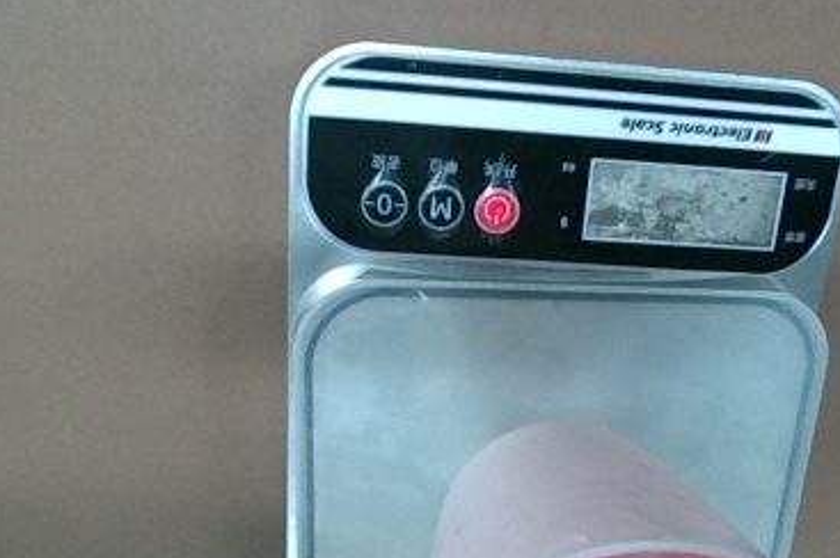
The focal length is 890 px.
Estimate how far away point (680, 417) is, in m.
0.24
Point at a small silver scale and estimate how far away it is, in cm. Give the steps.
Position in the image: (539, 241)
Opposite edges: (290, 385), (818, 393)
Size in pixels = sqrt((818 - 290)^2 + (393 - 385)^2) = 528 px
Physical size: about 14.3 cm
Depth = focal length * physical size / size in pixels = 890 * 14.3 / 528 = 24.1 cm
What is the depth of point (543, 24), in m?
0.23
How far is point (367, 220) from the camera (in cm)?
22.6
